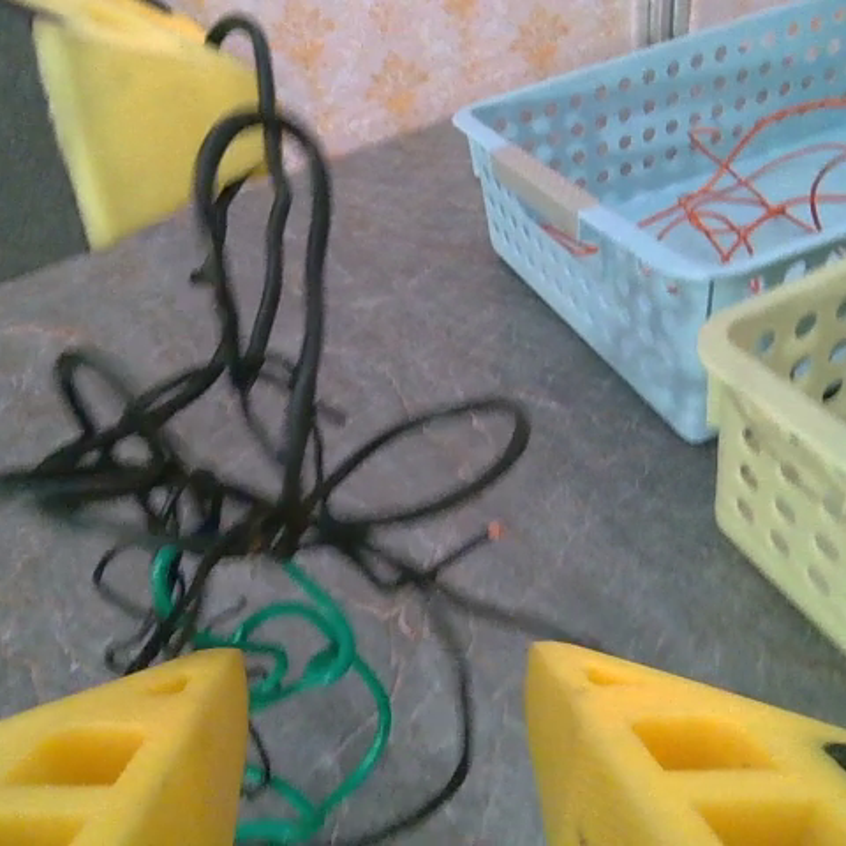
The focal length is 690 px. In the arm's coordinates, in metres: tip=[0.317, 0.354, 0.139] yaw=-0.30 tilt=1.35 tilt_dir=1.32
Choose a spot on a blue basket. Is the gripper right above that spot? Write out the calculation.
Blue basket: pixel (587, 150)
Where the gripper would land: below the picture
Offset right in the picture ≈ 0.106 m
Offset up in the picture ≈ 0.342 m
Picture right, in the arm's axes = (cos(yaw), sin(yaw)) = (cos(-0.30), sin(-0.30)) = (0.955, -0.296)
Picture up, in the arm's axes = (-sin(yaw), cos(yaw)) = (0.296, 0.955)
Move = offset right * picture right + offset up * picture up = 0.106 * (0.955, -0.296) + 0.342 * (0.296, 0.955) = (0.202, 0.295) m
New position = tip + move = (0.317, 0.354) + (0.202, 0.295) = (0.519, 0.649) m
Length of the move = sqrt(0.202^2 + 0.295^2) = 0.358 m
Lined up (within 0.02 m)? 0.358 >= 0.02, so no
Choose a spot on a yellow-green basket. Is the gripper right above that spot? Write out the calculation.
Yellow-green basket: pixel (822, 365)
Where the gripper would land: below the picture
Offset right in the picture ≈ 0.128 m
Offset up in the picture ≈ 0.125 m
Picture right, in the arm's axes = (cos(yaw), sin(yaw)) = (cos(-0.30), sin(-0.30)) = (0.955, -0.296)
Picture up, in the arm's axes = (-sin(yaw), cos(yaw)) = (0.296, 0.955)
Move = offset right * picture right + offset up * picture up = 0.128 * (0.955, -0.296) + 0.125 * (0.296, 0.955) = (0.159, 0.081) m
New position = tip + move = (0.317, 0.354) + (0.159, 0.081) = (0.476, 0.435) m
Length of the move = sqrt(0.159^2 + 0.081^2) = 0.178 m
Lined up (within 0.02 m)? 0.178 >= 0.02, so no
